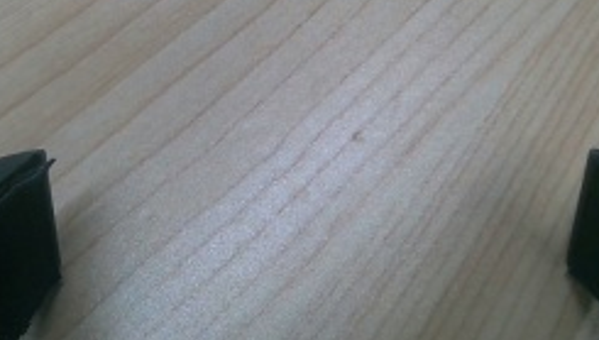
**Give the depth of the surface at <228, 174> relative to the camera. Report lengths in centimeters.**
10.4 centimeters

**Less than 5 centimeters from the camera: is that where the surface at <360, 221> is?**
No

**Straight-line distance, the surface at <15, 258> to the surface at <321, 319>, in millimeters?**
51 millimeters

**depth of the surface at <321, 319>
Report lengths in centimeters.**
9.5 centimeters

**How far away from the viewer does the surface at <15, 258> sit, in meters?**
0.070 meters

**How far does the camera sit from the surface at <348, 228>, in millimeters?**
102 millimeters

